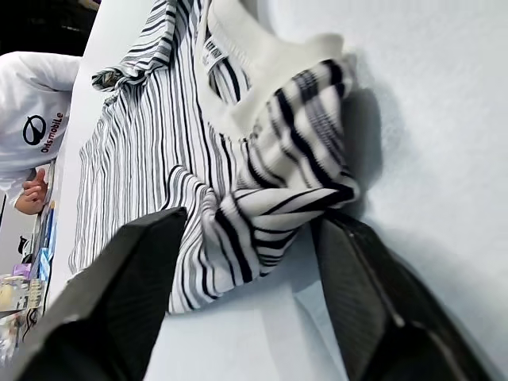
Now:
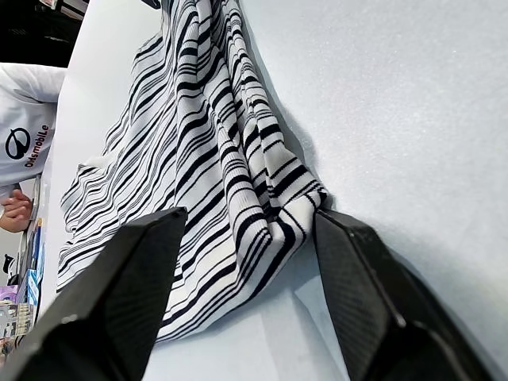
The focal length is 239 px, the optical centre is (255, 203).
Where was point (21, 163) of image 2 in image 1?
[38, 149]
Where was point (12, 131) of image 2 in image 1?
[29, 118]
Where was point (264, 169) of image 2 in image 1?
moved
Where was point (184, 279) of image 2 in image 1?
hidden
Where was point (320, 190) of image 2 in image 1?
moved
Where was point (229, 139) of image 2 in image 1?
moved
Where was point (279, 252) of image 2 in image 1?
moved
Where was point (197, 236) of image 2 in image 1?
hidden
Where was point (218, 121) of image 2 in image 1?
moved
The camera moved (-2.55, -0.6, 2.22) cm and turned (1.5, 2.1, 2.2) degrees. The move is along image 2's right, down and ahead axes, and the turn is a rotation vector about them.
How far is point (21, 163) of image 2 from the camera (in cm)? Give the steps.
Same point in image 1: (38, 149)
Lens distortion: small
Without the rotation = (38, 149) rotated by (-1.5, -2.1, -2.2) degrees = (21, 163)
Disparity in x = 21 - 21 = 0 px, too small to triangulate
Depth ≈ 85.2 cm
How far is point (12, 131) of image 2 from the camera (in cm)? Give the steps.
Same point in image 1: (29, 118)
Lens distortion: small
Without the rotation = (29, 118) rotated by (-1.5, -2.1, -2.2) degrees = (11, 131)
Disparity in x = 11 - 12 = -1 px, too small to triangulate
Depth ≈ 79.9 cm
